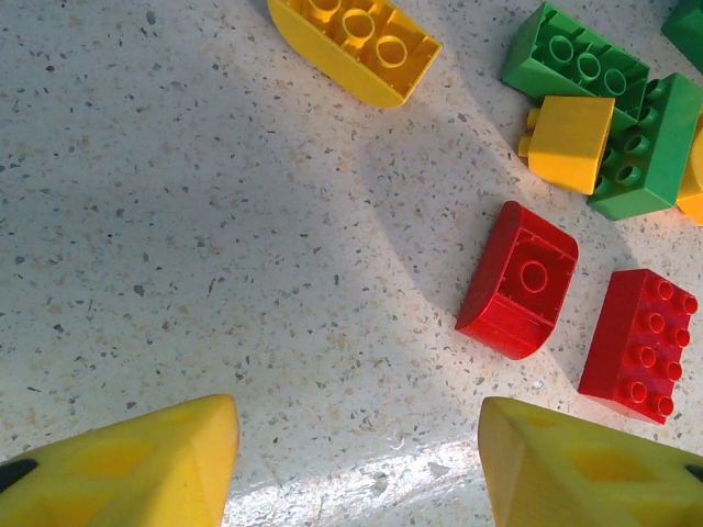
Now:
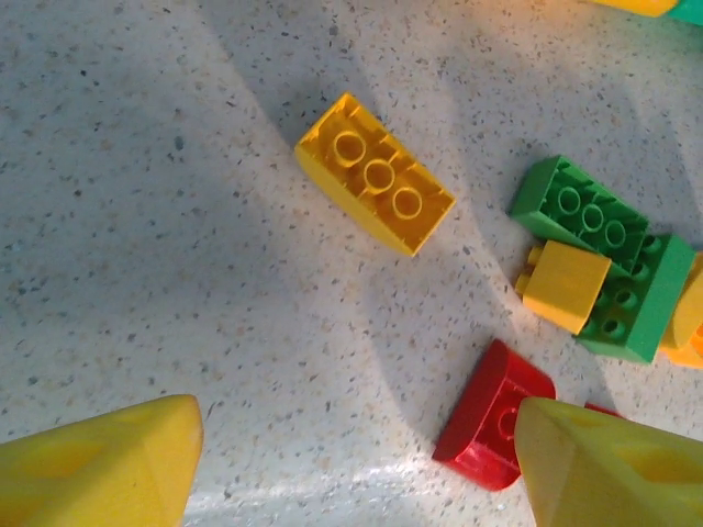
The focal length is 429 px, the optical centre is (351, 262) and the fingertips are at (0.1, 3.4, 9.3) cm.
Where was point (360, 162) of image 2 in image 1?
[338, 11]
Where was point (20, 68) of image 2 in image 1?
out of view
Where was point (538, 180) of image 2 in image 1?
[526, 36]
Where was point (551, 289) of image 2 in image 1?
[556, 139]
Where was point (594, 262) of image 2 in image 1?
[597, 105]
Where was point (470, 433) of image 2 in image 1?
[491, 290]
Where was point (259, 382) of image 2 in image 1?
[260, 256]
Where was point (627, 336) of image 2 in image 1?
[644, 178]
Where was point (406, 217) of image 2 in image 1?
[392, 66]
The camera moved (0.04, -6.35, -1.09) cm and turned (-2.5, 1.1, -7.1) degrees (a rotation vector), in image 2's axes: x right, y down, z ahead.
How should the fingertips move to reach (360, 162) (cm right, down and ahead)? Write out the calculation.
Match in image 1: (338, 11)
Lens distortion: small
Corrected for the turn = (338, 11) rotated by (2.5, -1.1, 7.1) degrees = (362, -15)
Disparity in y = -15 − 162 = -177 px
Pixels from centre = -15 − 262 = -277 px
Depth = (focal length × move down − pixels from centre × move ahead) ÷ disparity = (429 × (-6.35) − (-277) × (-1.09)) ÷ (-177) = (-2724.15 − 301.93) ÷ (-177) = -3026.08 ÷ (-177) = 17.1 cm
Right of the camera = (x − centre x) × depth ÷ focal length = (360 − 351) × 17.1 ÷ 429 = 0.4 cm
Down from the camera = (y − centre y) × depth ÷ focal length = (162 − 262) × 17.1 ÷ 429 = -4.0 cm
From the fingertips = (right, down, depth) − fingertips = (0.4, -4.0, 17.1) − (0.1, 3.4, 9.3) = (0.3, -7.4, 7.8) cm
Would the fingertips close on that exact spot? no
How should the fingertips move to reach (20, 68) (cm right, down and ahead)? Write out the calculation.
Match in image 1: out of view, so can't triangulate
Estimated depth ≈ 15.4 cm
Right of the camera ≈ -12.0 cm
Down from the camera ≈ -7.1 cm
From the fingertips = (right, down, depth) − fingertips = (-12.0, -7.1, 15.4) − (0.1, 3.4, 9.3) = (-12.1, -10.5, 6.1) cm
Would the fingertips close on that exact spot? no
